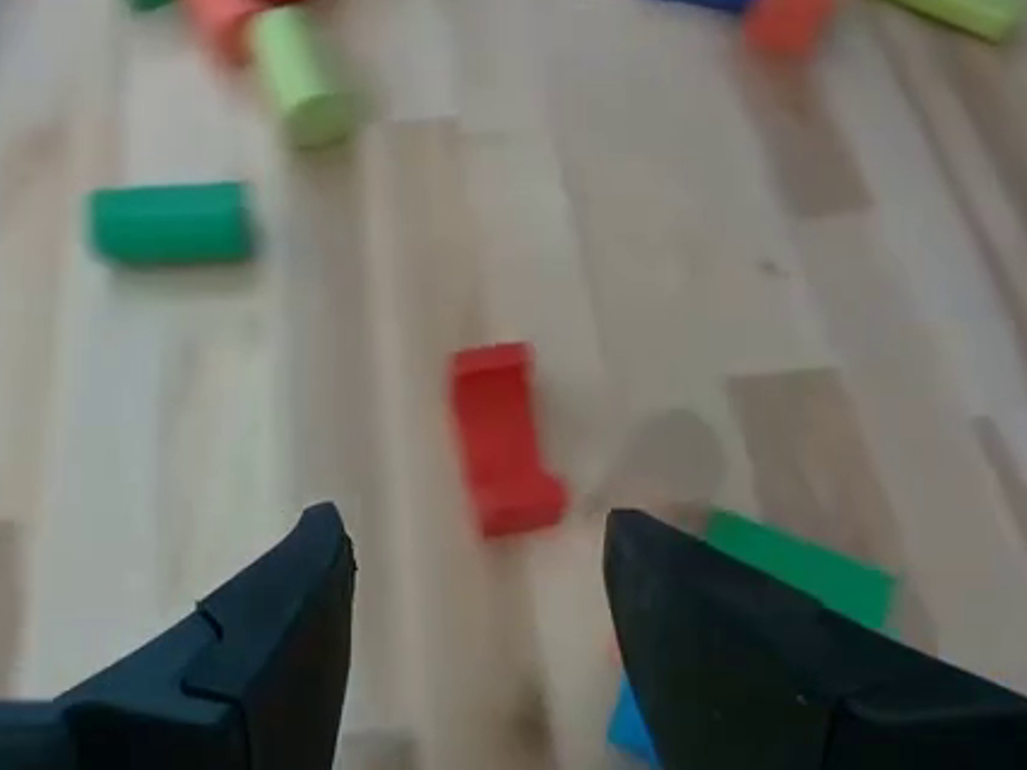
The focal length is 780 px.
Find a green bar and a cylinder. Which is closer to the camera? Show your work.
Green bar: at (850, 585), depth ~ 25.3 cm
Cylinder: at (311, 97), depth ~ 32.9 cm
Compare the depths: 25.3 < 32.9
Closer to the camera: green bar
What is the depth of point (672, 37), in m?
0.379
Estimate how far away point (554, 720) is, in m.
0.250
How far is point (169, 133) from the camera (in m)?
0.356
